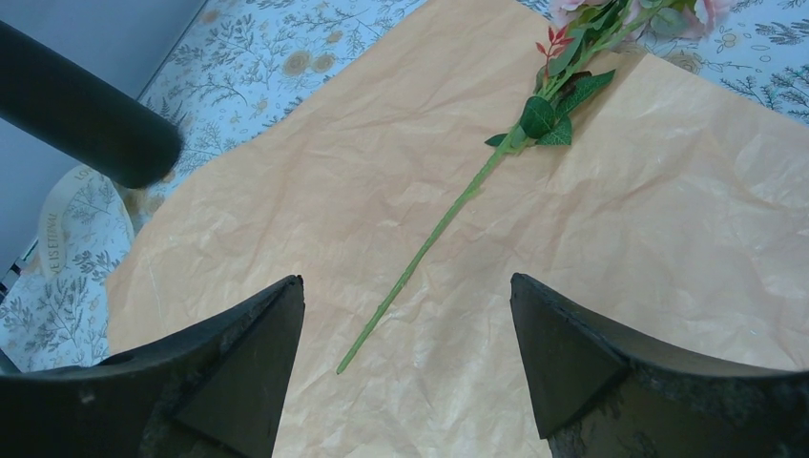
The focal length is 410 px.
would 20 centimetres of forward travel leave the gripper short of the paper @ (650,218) no
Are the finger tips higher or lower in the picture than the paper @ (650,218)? lower
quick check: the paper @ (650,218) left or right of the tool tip right
